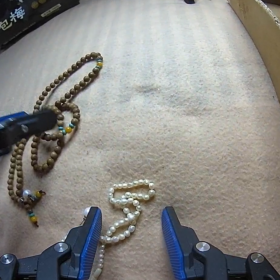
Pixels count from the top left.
**Give the depth of the point at [54, 158] relative to the camera. (in centimetres)**
15.7 cm

**Estimate depth: the point at [47, 243]. (in centimetres)**
13.3 cm

**is the point at [64, 225] nearer to camera compared to the point at [254, 208]**
no

**What is the depth value of the point at [159, 35]? (in centimetres)**
18.0 cm

**Which one is closer to the lens, the point at [112, 18] or the point at [168, 122], in this image?**
the point at [168, 122]

**Measure how far the point at [64, 225] and the point at [54, 158] are from each other. (in centimetres)**
6.1 cm

